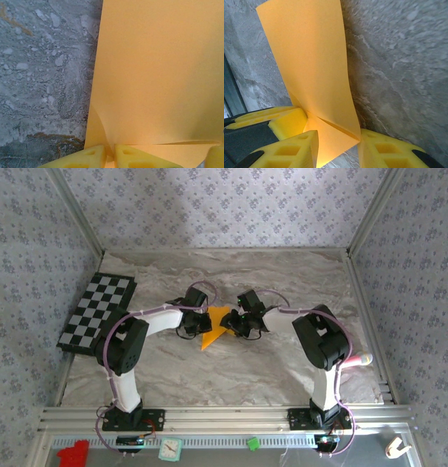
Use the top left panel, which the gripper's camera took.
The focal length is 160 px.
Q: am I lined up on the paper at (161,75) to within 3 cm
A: No.
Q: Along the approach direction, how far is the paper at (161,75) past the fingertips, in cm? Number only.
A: 1.7
